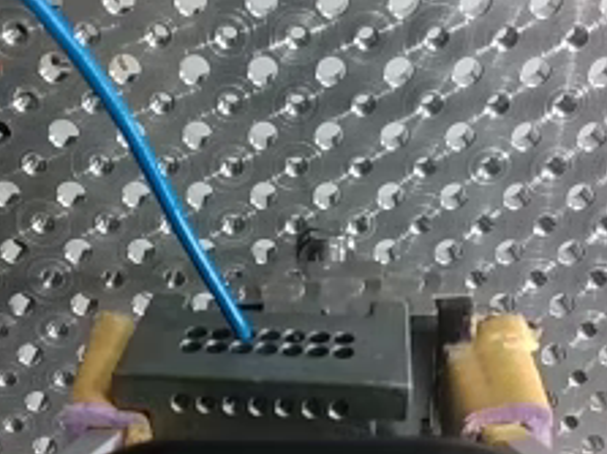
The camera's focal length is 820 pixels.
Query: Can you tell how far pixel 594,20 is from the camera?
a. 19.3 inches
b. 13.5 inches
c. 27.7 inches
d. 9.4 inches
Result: d
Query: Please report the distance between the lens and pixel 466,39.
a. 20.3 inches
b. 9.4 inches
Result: b
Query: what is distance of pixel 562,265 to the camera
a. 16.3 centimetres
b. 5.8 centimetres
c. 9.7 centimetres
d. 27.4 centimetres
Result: d
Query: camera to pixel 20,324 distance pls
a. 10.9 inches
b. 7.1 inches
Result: a
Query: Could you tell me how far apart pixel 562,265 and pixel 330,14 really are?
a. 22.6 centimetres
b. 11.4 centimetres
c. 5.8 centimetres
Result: b
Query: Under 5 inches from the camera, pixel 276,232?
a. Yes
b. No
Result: b
